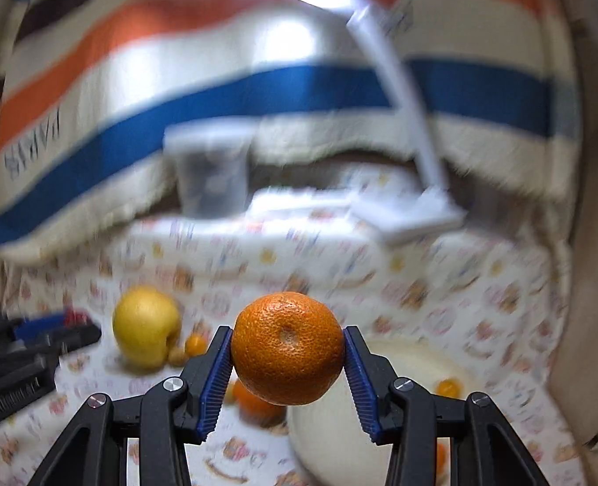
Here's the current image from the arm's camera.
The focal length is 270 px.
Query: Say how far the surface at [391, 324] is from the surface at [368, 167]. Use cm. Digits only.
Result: 20.5
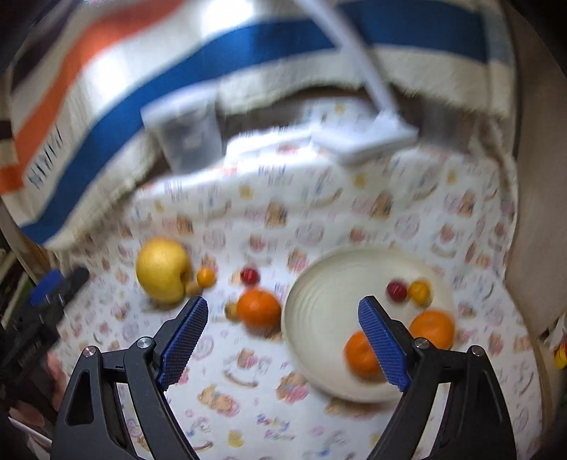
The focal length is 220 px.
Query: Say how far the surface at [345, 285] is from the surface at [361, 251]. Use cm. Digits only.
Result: 5.2
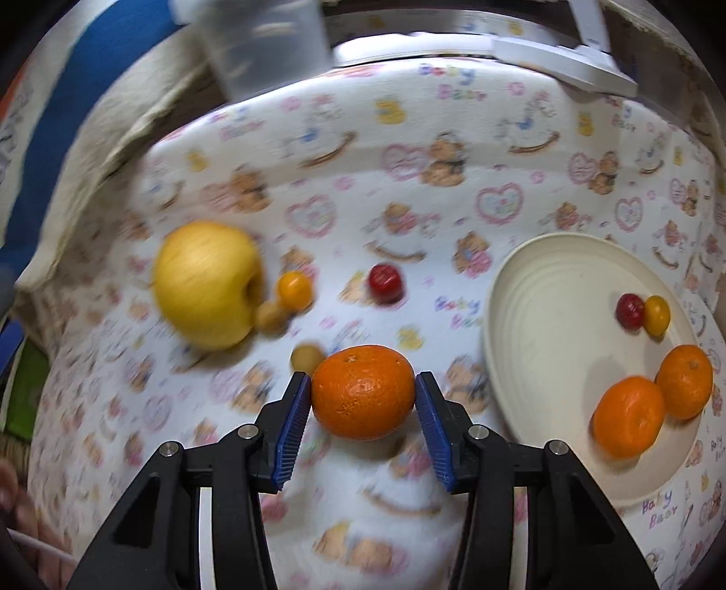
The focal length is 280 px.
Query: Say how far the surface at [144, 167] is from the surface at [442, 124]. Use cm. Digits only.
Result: 21.5
